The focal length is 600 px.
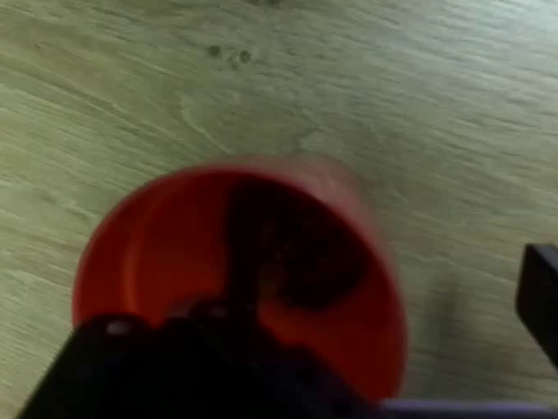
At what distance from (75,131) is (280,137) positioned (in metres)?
0.082

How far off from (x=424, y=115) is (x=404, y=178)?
0.076 feet

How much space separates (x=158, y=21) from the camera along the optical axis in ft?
0.733

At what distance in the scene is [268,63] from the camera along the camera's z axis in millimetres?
219

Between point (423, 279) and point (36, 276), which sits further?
point (36, 276)

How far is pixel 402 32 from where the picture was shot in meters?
0.209

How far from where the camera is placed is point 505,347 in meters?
0.223

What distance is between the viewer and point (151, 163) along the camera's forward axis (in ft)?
0.769

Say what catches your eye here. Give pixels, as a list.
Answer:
- cup (345, 349)

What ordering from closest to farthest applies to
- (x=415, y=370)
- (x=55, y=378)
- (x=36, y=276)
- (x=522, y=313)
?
1. (x=55, y=378)
2. (x=522, y=313)
3. (x=415, y=370)
4. (x=36, y=276)

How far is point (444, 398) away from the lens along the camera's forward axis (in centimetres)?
23.1

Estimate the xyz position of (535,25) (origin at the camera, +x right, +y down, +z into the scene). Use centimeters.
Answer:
(8.4, -6.1, 20.1)

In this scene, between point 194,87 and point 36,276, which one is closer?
point 194,87

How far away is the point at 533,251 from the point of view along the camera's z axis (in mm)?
154

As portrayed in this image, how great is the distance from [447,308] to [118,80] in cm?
15.1

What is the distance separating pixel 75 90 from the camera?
0.769 feet

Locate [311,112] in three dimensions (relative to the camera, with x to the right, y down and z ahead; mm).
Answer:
(12, -35, 220)

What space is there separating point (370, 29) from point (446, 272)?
0.091 m
